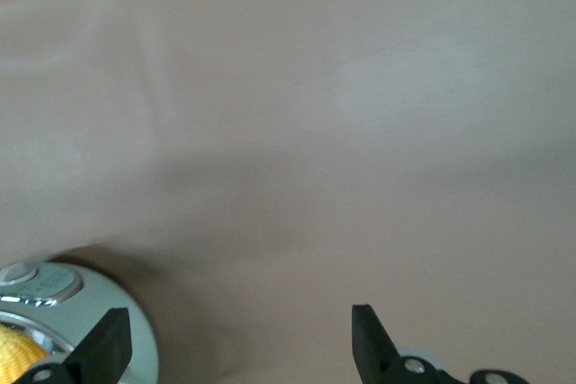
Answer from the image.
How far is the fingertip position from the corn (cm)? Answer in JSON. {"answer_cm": 31.9}
